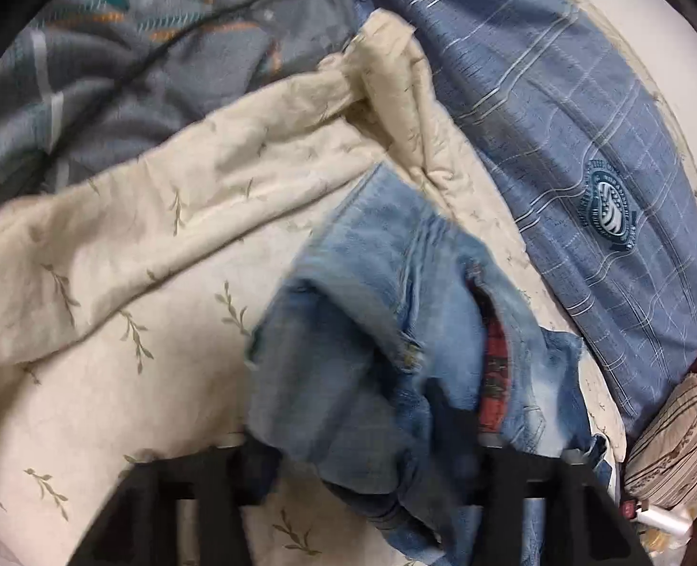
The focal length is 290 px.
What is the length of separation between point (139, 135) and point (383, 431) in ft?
0.57

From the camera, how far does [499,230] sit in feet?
1.08

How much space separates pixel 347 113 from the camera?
25.3 cm

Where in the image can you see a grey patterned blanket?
(120,77)

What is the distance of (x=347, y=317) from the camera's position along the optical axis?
85 millimetres

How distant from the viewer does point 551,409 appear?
192 millimetres

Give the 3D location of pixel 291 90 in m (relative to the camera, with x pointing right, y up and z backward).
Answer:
(-0.039, 0.131, -0.164)

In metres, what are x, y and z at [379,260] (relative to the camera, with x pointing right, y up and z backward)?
(0.013, 0.009, -0.118)

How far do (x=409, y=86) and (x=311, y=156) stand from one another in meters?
0.11

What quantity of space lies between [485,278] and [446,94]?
260mm

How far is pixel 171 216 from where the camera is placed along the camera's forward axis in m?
0.13

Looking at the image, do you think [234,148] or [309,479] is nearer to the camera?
[309,479]

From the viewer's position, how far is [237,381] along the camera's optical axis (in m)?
0.11

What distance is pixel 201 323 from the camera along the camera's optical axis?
0.371 ft

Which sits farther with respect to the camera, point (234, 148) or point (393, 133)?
point (393, 133)

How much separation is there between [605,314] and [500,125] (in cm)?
34.2

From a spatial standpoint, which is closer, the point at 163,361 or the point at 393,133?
the point at 163,361

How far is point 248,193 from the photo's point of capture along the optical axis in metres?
0.16
